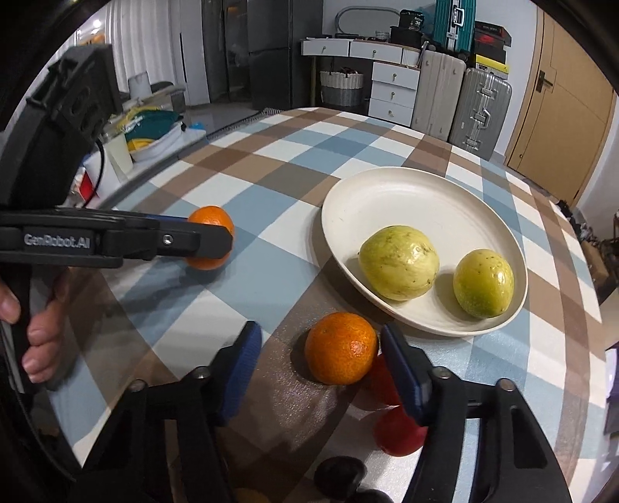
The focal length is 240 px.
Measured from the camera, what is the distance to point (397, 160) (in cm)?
31.5

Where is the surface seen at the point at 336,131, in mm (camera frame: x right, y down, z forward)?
(29, -246, 377)

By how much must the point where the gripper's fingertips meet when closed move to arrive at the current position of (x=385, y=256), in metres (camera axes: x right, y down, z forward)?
(0.037, -0.043, 0.007)

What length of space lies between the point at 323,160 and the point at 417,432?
31.0cm

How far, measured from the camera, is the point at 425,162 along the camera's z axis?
1.058 feet

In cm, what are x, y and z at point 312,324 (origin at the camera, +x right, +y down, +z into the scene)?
(-0.5, 3.7, 15.4)

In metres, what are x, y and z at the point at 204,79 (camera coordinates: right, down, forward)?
(-1.453, -2.366, 1.993)

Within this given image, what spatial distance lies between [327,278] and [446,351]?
0.337ft

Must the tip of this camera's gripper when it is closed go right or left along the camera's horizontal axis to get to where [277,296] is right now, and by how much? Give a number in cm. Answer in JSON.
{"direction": "left", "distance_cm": 3.1}

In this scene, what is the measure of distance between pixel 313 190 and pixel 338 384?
199mm

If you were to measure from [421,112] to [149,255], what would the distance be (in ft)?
6.068

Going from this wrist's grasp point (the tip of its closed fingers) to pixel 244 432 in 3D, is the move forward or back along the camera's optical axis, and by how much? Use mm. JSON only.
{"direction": "back", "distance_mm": 21}

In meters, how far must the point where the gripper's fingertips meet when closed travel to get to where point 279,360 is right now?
0.035

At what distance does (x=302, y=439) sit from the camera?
0.108 m

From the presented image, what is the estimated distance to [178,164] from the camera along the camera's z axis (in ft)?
0.984

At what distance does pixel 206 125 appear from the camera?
173.8cm

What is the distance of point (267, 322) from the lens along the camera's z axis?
0.505ft

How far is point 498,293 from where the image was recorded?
123 millimetres

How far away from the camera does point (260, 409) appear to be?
4.64 inches

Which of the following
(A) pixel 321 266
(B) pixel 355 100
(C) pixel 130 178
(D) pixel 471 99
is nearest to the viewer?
(A) pixel 321 266

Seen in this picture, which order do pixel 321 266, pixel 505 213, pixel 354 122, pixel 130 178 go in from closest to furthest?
pixel 321 266 < pixel 505 213 < pixel 354 122 < pixel 130 178

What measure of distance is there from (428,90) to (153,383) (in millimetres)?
1881

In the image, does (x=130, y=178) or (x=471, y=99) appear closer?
(x=130, y=178)

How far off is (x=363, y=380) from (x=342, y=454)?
4.8 cm

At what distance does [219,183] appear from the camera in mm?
259

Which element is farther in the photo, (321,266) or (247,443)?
(321,266)

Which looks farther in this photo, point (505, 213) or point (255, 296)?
point (505, 213)
